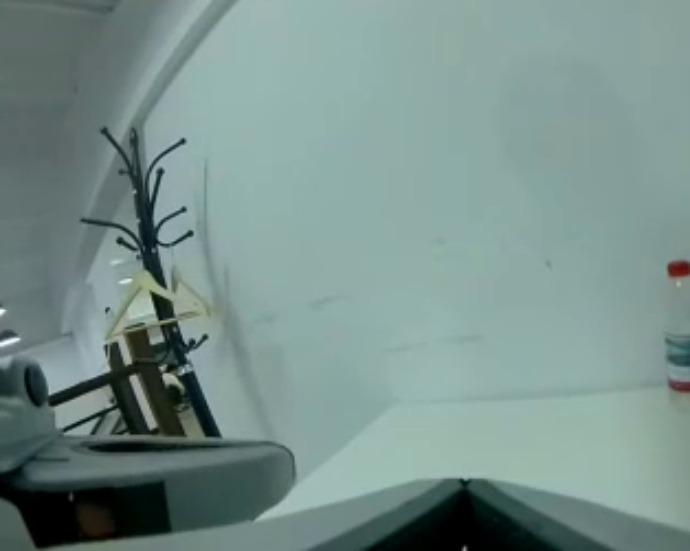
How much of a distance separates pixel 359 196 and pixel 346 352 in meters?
0.403

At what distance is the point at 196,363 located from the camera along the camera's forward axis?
5.379ft

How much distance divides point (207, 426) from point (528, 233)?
43.67 inches

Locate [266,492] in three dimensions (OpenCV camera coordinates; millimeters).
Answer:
(-39, 90, 132)

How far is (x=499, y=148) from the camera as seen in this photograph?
21.62 inches

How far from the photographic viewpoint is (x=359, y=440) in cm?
66.7

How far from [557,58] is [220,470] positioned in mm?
699

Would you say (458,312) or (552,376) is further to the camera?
(458,312)

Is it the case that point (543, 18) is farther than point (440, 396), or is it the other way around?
point (440, 396)

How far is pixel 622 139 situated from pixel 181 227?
160.5 cm

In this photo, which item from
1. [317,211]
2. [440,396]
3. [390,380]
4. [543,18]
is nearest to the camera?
[543,18]

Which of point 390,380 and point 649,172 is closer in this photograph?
point 649,172

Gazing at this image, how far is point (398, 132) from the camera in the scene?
69.7 centimetres

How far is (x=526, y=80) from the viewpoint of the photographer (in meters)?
0.498

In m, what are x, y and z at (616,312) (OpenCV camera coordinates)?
(0.450, 0.057, 0.430)

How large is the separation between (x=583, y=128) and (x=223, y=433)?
185.5 cm

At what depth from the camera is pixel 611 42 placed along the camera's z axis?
0.383 metres

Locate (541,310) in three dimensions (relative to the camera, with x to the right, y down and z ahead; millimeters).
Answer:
(351, 61, 526)

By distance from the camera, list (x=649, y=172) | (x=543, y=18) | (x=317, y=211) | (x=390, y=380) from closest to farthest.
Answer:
(x=649, y=172) < (x=543, y=18) < (x=390, y=380) < (x=317, y=211)

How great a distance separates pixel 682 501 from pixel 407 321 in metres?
0.613

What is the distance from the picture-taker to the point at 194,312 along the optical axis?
1.048 metres

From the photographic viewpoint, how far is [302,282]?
973 millimetres

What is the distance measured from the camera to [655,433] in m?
0.289
